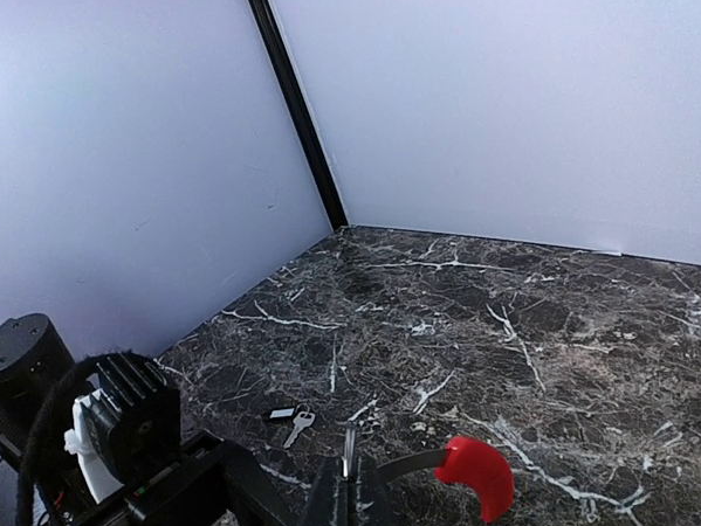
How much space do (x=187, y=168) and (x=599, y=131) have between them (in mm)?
703

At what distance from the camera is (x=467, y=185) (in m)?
0.673

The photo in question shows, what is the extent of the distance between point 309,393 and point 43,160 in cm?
57.2

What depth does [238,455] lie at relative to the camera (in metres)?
0.185

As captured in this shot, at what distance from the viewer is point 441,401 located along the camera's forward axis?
1.293ft

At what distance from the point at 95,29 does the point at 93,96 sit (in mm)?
130

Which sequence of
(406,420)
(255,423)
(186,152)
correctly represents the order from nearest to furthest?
(406,420), (255,423), (186,152)

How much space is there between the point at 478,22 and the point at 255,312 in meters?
0.599

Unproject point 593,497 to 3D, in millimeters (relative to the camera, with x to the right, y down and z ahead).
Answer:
(195, 185, 241)

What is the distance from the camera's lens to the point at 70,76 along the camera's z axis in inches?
20.64

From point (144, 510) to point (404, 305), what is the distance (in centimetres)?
46.5

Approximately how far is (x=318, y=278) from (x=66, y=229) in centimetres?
46.7

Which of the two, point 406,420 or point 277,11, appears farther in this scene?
point 277,11

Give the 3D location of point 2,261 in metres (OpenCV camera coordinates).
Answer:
(-0.575, -0.006, 0.491)

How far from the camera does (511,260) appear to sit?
0.582 m

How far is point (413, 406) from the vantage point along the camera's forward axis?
400mm

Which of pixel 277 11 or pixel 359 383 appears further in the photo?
pixel 277 11

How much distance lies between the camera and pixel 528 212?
0.613 meters

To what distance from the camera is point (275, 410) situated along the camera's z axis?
45.3cm

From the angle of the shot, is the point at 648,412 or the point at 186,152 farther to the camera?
the point at 186,152

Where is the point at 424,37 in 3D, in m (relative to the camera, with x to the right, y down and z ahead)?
(0.119, -0.362, 0.570)

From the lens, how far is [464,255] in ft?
2.105

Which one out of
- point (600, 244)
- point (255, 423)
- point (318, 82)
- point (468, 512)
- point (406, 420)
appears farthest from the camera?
point (318, 82)
